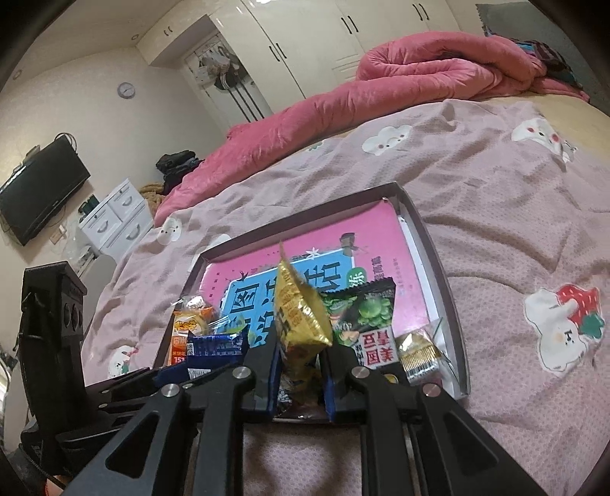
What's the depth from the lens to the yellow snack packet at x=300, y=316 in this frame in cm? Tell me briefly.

Roughly 8.5 cm from the viewpoint.

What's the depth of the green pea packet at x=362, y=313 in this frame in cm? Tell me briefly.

Roughly 13.0 cm from the viewpoint.

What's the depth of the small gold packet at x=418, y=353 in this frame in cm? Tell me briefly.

Roughly 11.9 cm from the viewpoint.

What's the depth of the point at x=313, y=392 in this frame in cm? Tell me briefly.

Roughly 11.4 cm from the viewpoint.

